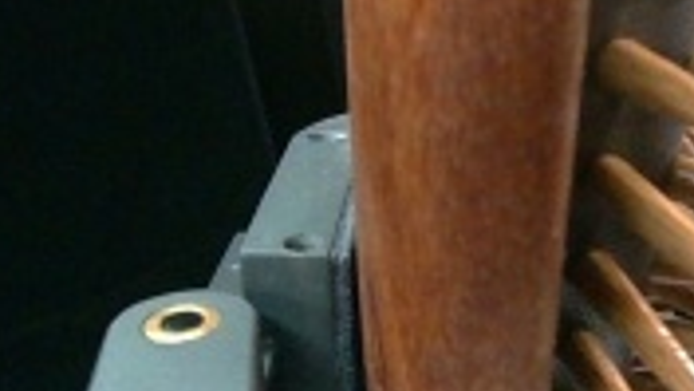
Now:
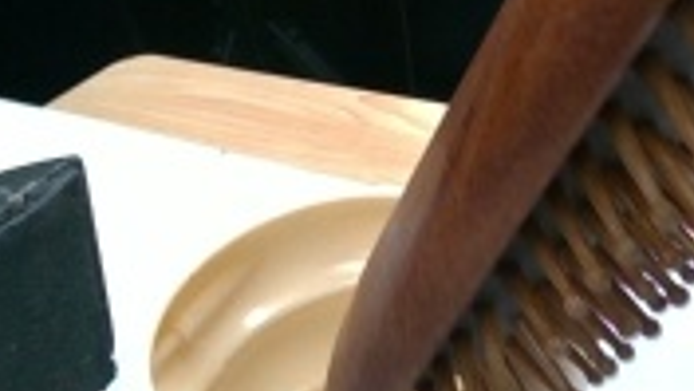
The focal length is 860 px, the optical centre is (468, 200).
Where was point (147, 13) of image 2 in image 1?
hidden
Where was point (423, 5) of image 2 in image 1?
hidden
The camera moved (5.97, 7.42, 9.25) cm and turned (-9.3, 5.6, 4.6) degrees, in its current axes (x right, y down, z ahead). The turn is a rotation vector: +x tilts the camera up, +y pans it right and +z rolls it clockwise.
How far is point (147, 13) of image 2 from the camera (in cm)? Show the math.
Match in image 1: hidden, so can't triangulate
Depth: about 137.7 cm
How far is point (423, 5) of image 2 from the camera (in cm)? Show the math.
Match in image 1: hidden, so can't triangulate
Depth: about 146.1 cm
